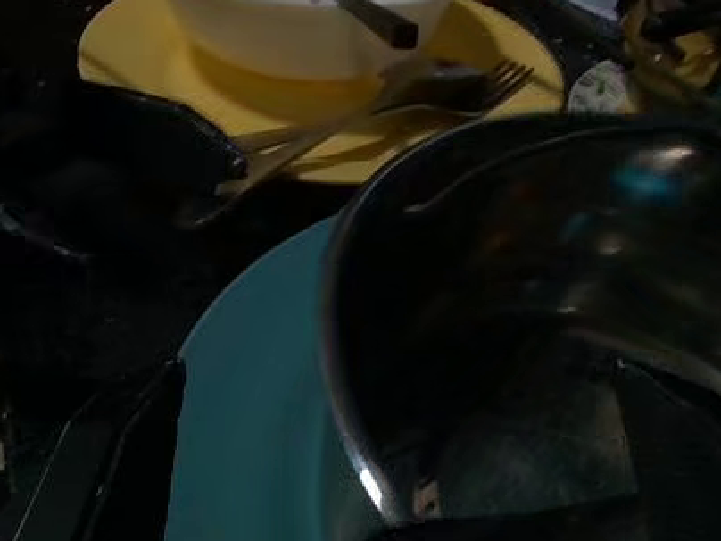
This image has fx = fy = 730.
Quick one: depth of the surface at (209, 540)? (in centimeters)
13.8
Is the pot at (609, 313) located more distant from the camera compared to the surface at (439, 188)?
Yes.
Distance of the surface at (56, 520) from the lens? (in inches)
2.7
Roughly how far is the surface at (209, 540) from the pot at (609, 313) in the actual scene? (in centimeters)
11.7
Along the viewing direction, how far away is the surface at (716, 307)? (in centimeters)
18.2
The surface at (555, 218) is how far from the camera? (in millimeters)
176
